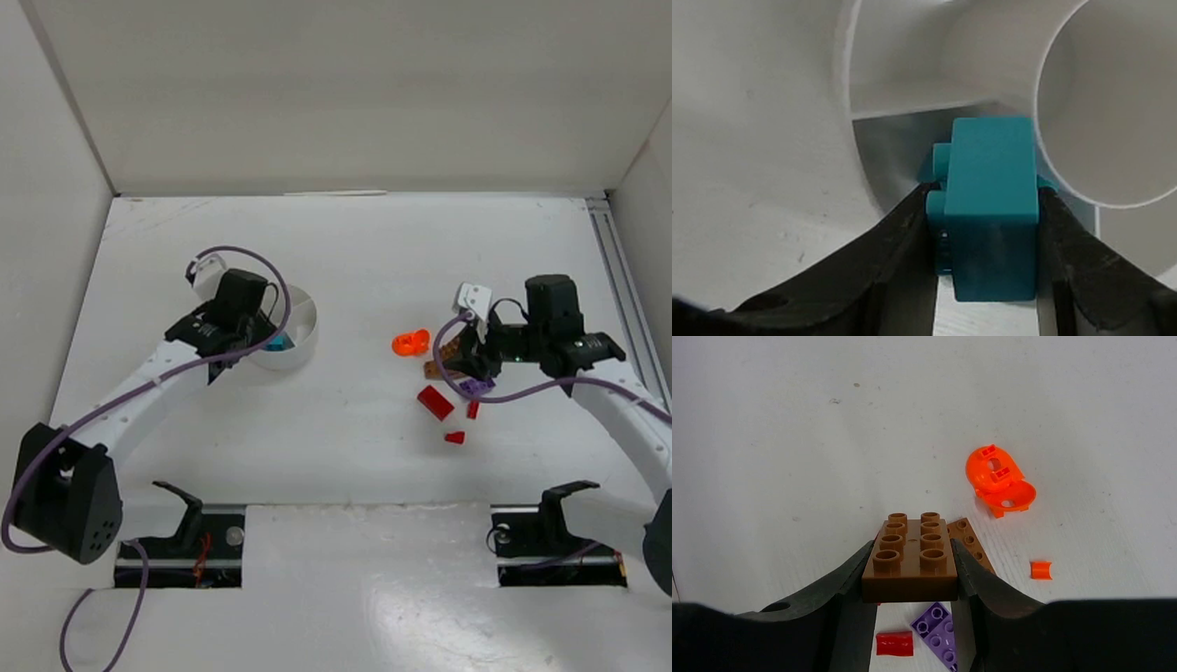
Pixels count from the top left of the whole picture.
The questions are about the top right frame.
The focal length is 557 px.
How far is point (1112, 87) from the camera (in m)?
0.199
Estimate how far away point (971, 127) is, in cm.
13.7
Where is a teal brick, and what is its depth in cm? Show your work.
Position in the image: (990, 192)
Edges: (982, 118), (982, 301)
Span in the image = 301 − 118 = 183 px
Actual span ≈ 4.4 cm
Distance = focal length × actual span ÷ span in the image = 557 × 4.4 ÷ 183 = 13.4 cm
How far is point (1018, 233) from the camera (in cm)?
12.1
